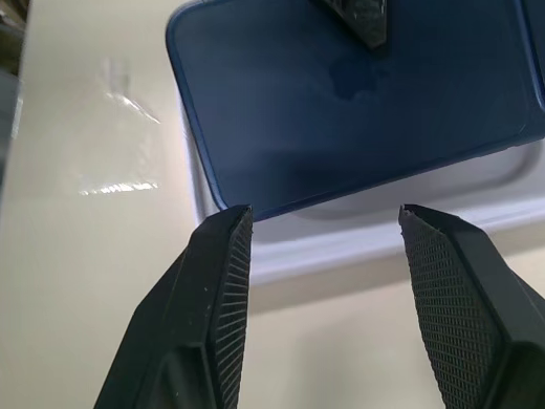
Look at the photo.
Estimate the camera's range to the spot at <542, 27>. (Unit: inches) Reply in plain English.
The spot at <542, 27> sits 4.5 in from the camera.
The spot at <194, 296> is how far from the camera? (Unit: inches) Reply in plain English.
The z-distance from the camera to the spot at <194, 296> is 2.6 in.
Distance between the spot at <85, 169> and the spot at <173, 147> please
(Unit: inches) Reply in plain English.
The distance of the spot at <85, 169> from the spot at <173, 147> is about 1.5 in.
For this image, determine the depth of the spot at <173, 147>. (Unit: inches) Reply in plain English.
The distance from the camera to the spot at <173, 147> comes out to 7.2 in.
